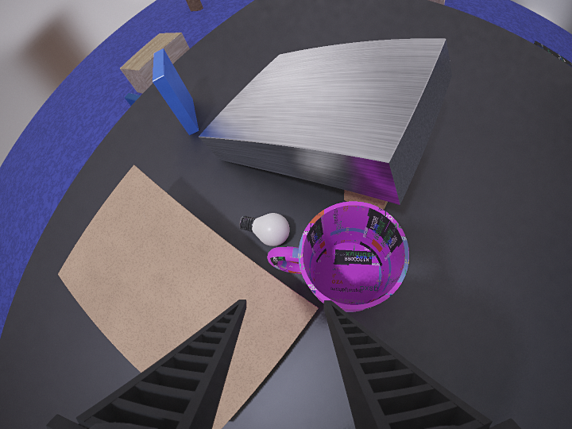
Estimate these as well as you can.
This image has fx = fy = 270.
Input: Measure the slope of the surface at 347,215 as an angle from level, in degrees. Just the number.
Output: 89
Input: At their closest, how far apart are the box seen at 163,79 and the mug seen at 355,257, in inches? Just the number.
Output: 8.6
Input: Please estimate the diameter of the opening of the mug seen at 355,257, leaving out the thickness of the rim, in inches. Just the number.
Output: 2.6
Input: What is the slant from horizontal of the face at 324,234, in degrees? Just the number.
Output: 88
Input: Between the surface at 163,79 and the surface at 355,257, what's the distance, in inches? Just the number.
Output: 10.9
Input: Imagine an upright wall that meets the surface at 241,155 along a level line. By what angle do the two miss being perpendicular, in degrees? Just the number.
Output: 90
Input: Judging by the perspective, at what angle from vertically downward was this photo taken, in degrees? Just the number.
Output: 25
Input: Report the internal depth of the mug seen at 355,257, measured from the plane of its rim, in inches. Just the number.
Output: 3.0
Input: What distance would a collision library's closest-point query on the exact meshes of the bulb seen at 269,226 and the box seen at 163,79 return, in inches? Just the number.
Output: 6.3
